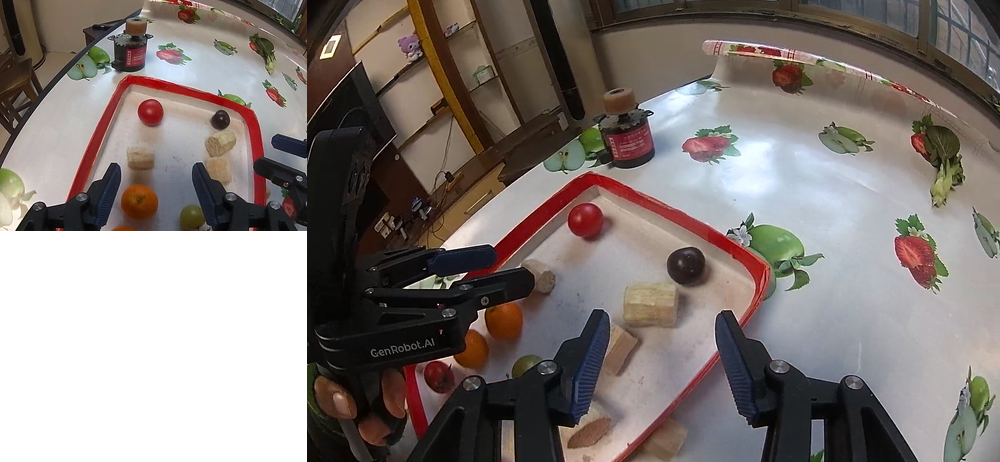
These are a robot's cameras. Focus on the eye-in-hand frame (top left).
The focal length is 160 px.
range the green grape located at (191, 216) to the tomato located at (150, 112) - 12.5 centimetres
the tomato located at (150, 112) physical width - 3.2 centimetres
